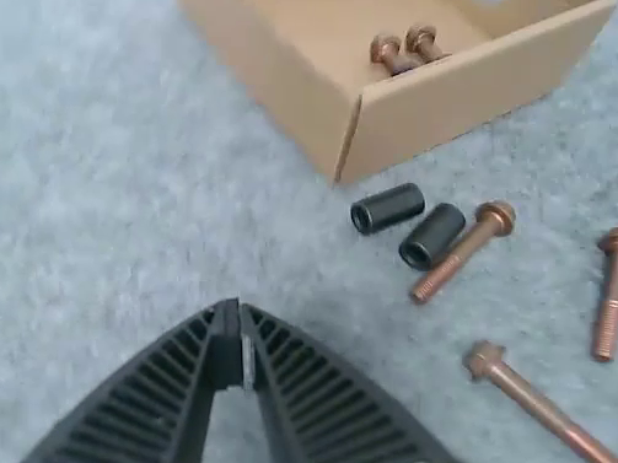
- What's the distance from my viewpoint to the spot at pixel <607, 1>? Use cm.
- 32.3 cm
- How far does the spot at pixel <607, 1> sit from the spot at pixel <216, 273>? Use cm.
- 26.7 cm
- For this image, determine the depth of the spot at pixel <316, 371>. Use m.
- 0.106 m
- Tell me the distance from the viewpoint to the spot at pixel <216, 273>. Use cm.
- 26.0 cm
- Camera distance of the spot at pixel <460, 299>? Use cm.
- 27.5 cm
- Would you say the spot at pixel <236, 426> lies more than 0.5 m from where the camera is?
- no
